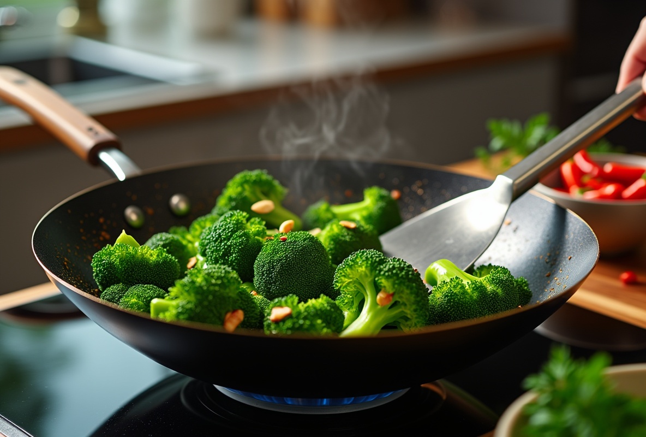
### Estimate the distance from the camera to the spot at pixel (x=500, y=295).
The spot at pixel (x=500, y=295) sits about 613 mm away.

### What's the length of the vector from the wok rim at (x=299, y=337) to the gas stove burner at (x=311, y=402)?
Roughly 96 mm.

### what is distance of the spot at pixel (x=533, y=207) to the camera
720 mm or so.

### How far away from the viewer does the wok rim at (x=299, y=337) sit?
It's 515 mm away.

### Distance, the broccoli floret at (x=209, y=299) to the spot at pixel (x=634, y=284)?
Somewhere around 339 mm.

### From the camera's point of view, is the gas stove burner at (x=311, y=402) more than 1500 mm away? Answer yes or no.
No

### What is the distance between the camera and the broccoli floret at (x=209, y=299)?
The depth is 556 mm.

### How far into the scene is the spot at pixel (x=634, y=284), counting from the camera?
Its depth is about 762 mm.

